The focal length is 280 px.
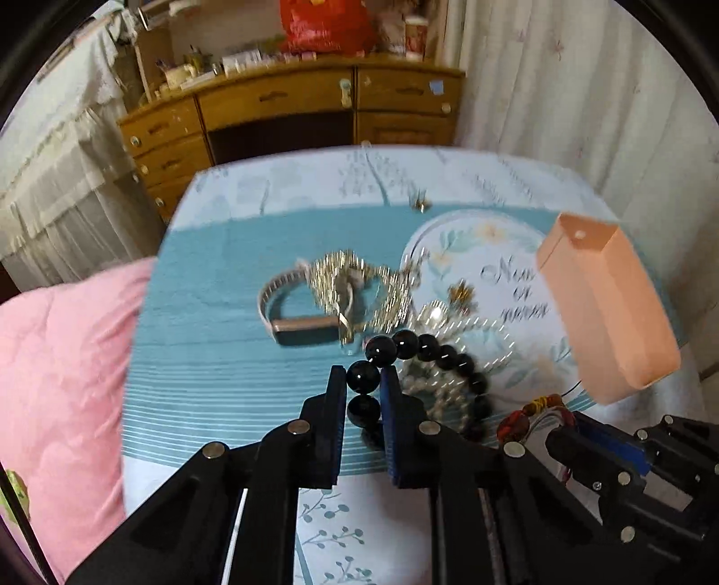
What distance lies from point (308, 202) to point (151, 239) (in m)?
1.090

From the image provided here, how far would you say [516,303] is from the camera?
0.202 metres

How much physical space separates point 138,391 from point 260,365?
4.34 inches

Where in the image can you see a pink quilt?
(59, 383)

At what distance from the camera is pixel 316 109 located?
0.690 metres

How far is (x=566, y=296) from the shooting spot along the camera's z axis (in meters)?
0.187

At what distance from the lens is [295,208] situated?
10.22 inches

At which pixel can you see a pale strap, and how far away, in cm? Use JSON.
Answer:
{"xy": [264, 298], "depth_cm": 18.3}

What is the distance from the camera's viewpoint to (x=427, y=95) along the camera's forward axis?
0.667 meters

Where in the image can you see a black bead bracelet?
(424, 348)

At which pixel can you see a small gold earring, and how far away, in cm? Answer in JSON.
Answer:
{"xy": [420, 205], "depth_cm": 26.3}

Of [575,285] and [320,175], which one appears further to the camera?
[320,175]

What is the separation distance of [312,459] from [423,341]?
3.76 inches

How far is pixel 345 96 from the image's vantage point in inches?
26.06

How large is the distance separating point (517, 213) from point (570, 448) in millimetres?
265

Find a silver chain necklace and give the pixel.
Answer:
(341, 278)

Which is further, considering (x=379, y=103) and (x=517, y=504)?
(x=379, y=103)

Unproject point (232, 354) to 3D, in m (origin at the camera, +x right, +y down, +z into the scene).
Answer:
(-0.088, 0.034, 0.178)

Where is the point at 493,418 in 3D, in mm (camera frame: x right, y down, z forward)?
(89, 74, 154)

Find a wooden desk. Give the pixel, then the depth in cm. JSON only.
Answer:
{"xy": [277, 112], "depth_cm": 67.7}

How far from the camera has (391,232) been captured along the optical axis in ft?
0.790

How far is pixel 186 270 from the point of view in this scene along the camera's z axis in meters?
0.219

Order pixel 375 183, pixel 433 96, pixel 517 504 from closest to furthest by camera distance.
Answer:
pixel 517 504, pixel 375 183, pixel 433 96
